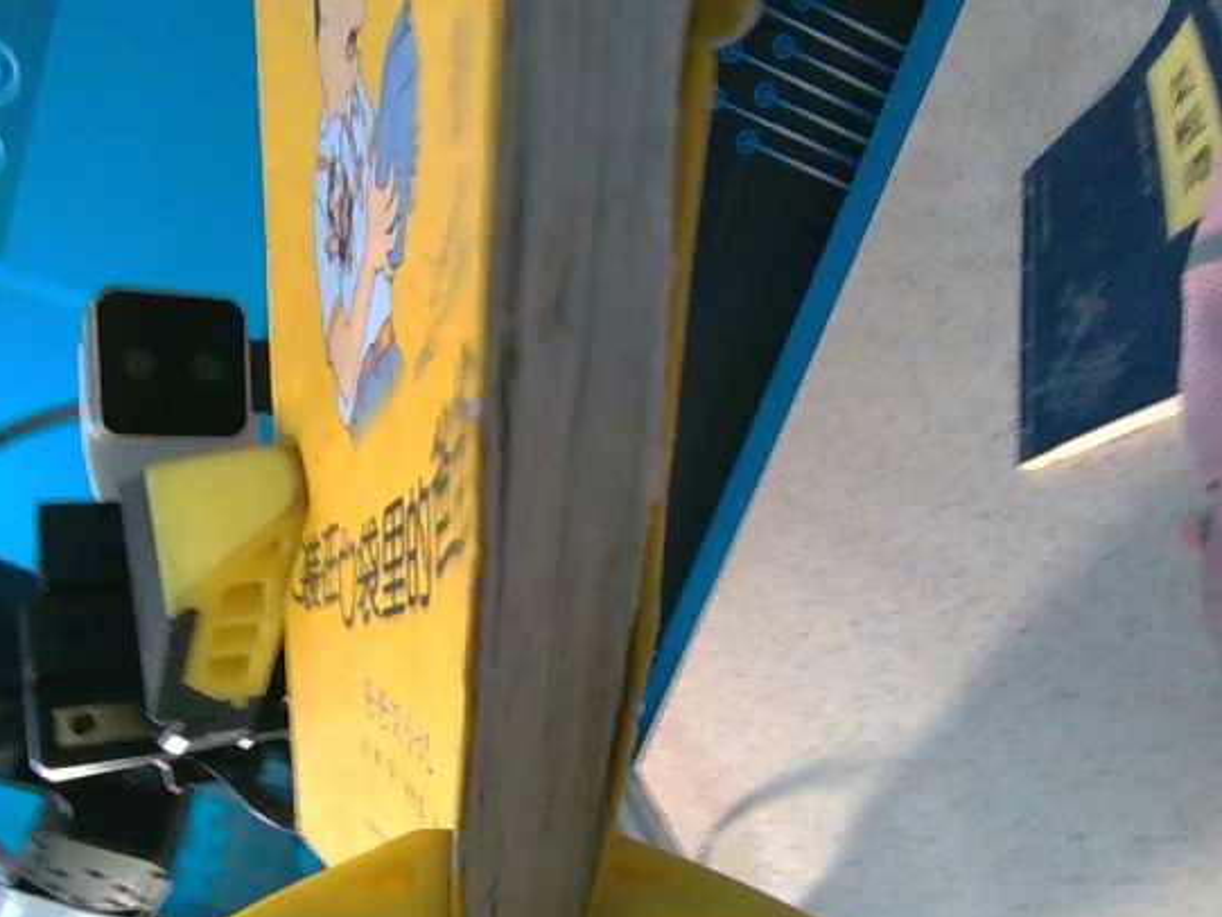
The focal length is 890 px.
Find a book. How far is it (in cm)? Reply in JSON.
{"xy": [1116, 193], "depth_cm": 41.8}
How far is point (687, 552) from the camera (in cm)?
79.7
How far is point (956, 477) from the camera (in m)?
0.488
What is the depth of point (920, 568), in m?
0.494
